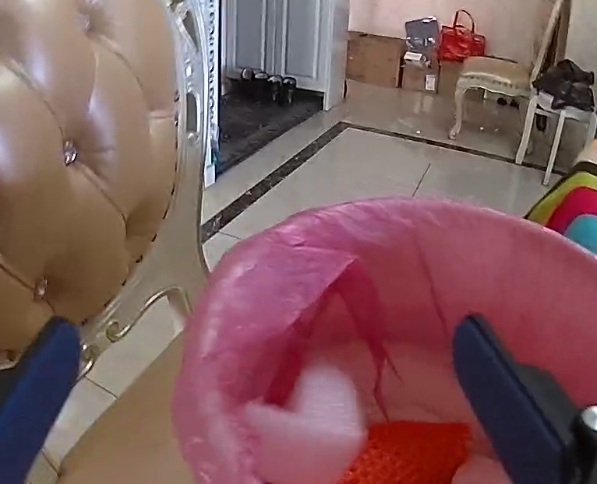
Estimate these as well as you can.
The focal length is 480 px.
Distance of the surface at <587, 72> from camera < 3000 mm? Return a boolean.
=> True
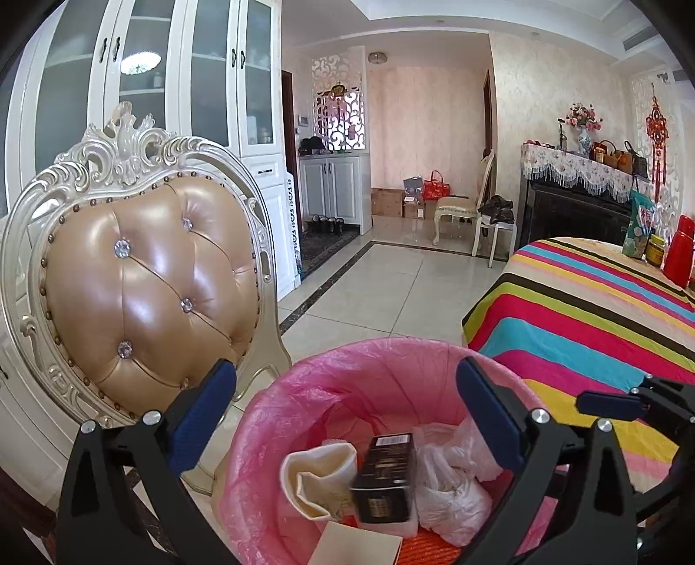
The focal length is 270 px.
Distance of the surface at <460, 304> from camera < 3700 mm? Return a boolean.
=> True
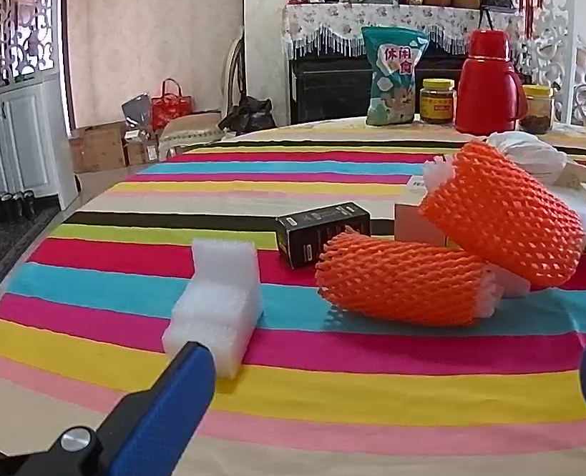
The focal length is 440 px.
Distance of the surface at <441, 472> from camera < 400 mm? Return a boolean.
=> True
